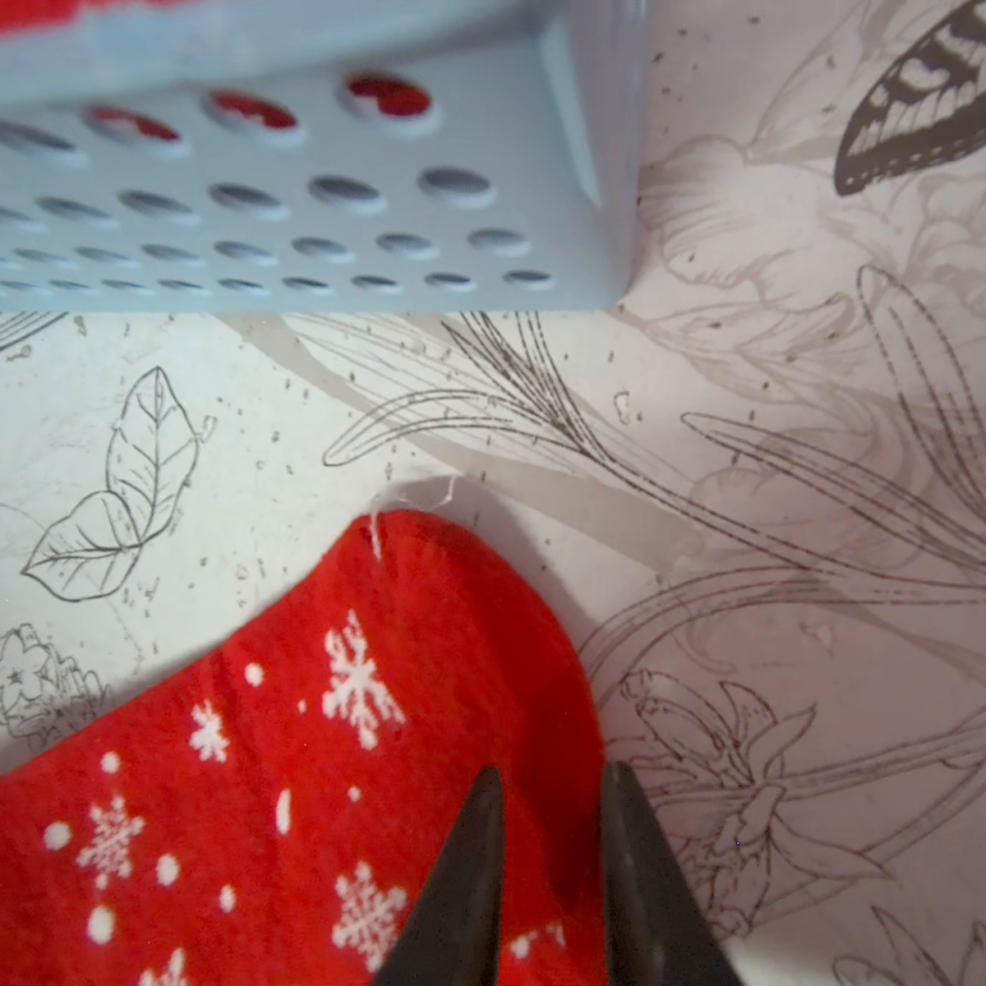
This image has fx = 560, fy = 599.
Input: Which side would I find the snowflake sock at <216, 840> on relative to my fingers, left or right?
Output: left
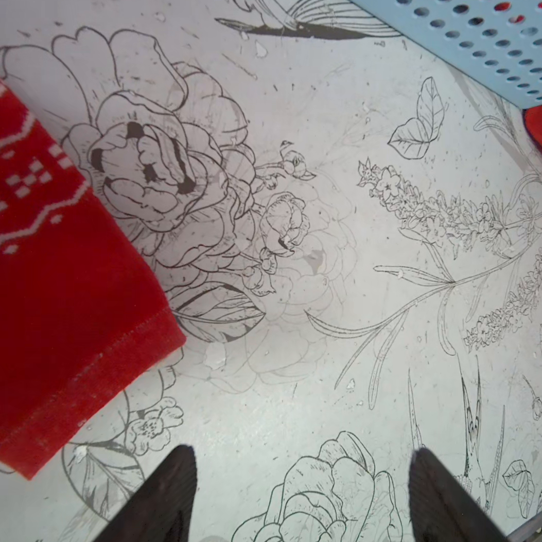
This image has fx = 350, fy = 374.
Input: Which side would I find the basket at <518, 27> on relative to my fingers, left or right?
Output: right
